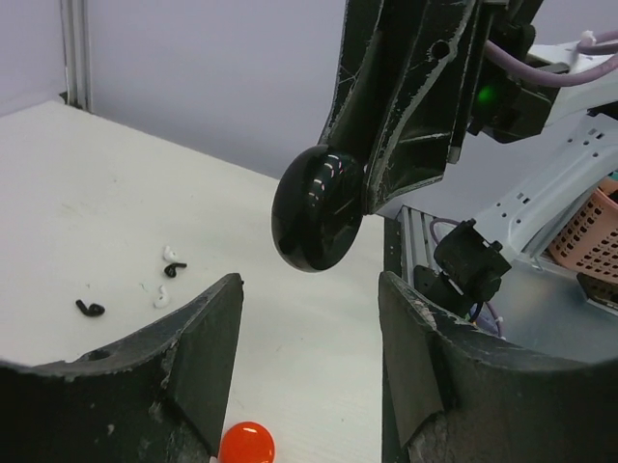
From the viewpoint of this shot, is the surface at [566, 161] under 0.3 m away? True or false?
false
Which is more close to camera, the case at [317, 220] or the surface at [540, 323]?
the case at [317, 220]
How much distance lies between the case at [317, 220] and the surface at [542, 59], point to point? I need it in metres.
0.286 m
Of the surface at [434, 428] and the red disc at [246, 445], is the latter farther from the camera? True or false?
true
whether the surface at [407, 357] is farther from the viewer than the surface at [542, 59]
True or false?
false
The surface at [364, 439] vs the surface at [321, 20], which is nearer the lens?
the surface at [364, 439]
